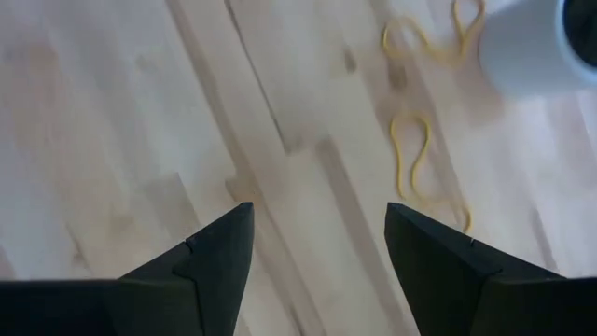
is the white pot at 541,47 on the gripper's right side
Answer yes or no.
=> yes
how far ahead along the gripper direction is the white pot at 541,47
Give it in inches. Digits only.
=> 6.2
